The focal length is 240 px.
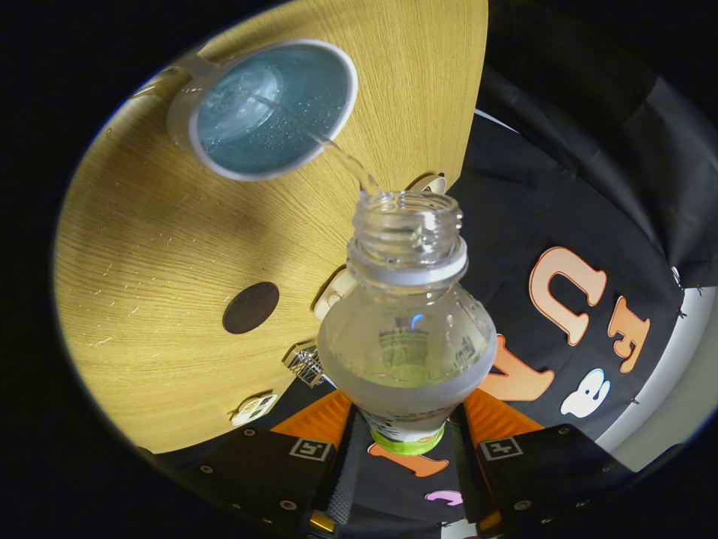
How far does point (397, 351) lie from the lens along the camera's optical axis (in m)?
0.07

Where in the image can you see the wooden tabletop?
(148,247)

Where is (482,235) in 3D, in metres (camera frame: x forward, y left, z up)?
(0.684, -0.378, 0.126)

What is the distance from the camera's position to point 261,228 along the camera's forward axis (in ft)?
0.80

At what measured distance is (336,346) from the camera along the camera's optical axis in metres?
0.09

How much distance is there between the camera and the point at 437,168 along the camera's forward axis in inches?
19.69

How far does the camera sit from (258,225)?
0.777 ft

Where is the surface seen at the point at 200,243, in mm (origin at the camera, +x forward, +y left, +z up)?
(187, 145, 28)

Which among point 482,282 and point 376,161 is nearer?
point 376,161

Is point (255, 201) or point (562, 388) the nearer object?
point (255, 201)

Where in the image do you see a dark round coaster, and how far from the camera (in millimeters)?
(250, 308), 326 millimeters

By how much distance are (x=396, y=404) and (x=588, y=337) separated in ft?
2.89

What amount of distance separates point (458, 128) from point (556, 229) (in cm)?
54.6

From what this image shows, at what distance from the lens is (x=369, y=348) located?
7.7cm

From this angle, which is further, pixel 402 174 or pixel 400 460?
pixel 400 460

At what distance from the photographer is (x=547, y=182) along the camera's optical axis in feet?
2.18

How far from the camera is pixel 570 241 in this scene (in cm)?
60.3

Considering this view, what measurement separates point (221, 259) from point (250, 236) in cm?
4.1

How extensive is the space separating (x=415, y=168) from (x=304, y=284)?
1.050 feet

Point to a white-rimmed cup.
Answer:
(262, 108)
